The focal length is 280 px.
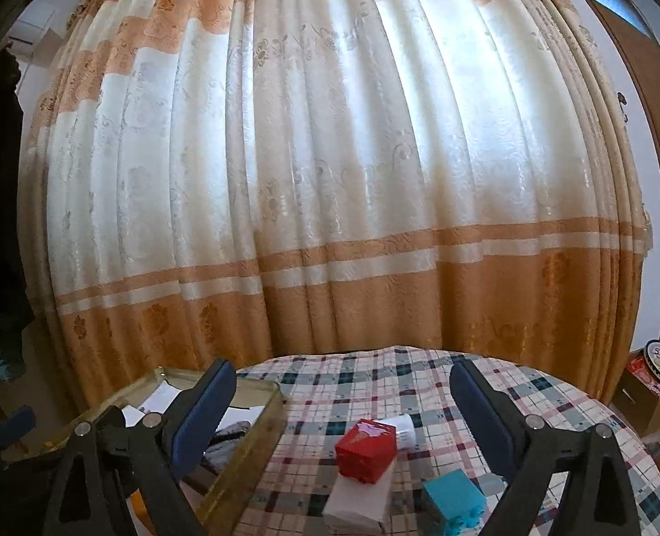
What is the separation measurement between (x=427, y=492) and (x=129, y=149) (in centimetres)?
83.0

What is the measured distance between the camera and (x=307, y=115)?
465 mm

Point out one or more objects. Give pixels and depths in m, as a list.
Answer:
- gold tin [248, 466]: 0.182 m
- small teal block [453, 509]: 0.113 m
- red box [366, 450]: 0.162 m
- checked tablecloth [430, 388]: 0.306 m
- white packet [359, 502]: 0.141 m

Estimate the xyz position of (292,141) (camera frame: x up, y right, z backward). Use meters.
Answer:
(0.236, -0.070, -0.480)

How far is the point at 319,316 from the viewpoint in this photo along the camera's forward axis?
504 mm

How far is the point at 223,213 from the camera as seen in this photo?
0.59m

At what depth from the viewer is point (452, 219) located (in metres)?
0.46

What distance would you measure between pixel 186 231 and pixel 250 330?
0.781ft

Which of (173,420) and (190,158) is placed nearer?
(173,420)

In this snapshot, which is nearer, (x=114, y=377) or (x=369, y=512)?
(x=369, y=512)

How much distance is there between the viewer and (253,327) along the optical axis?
0.53 m

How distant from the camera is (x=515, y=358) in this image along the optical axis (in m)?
0.52

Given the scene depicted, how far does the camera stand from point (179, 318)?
0.63 metres

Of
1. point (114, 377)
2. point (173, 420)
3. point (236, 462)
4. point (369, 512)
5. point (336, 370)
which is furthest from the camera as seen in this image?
point (114, 377)

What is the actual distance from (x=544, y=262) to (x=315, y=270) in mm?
528

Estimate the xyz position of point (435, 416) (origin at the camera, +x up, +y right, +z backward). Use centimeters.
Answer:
(-15.8, 11.3, -25.4)

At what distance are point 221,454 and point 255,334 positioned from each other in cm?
34.7

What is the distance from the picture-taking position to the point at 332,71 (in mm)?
443
